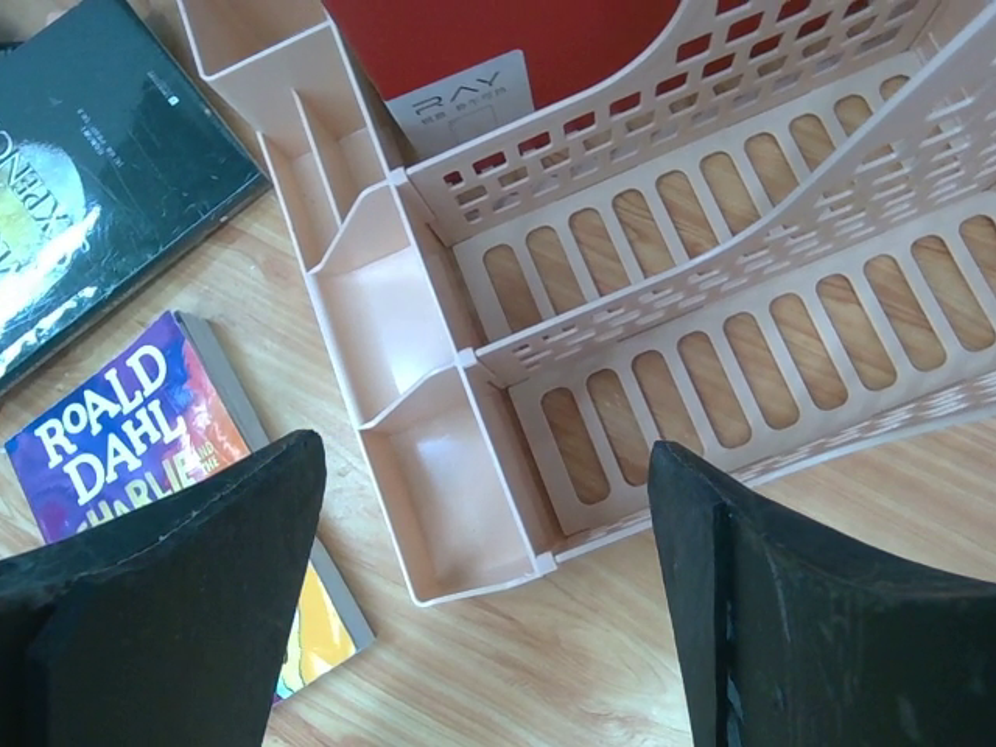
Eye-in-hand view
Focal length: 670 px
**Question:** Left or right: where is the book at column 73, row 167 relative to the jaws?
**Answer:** Left

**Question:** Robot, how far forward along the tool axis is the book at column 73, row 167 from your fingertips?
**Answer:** 23.5 cm

